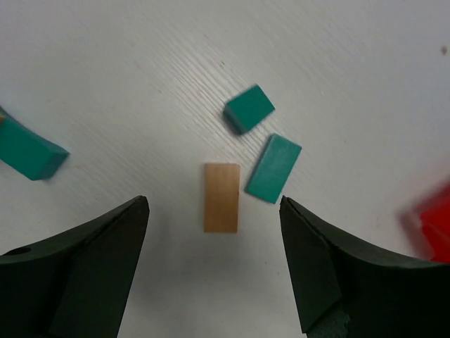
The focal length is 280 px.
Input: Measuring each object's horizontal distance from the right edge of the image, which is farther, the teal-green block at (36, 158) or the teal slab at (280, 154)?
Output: the teal-green block
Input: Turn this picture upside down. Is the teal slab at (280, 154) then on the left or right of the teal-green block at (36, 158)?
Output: left
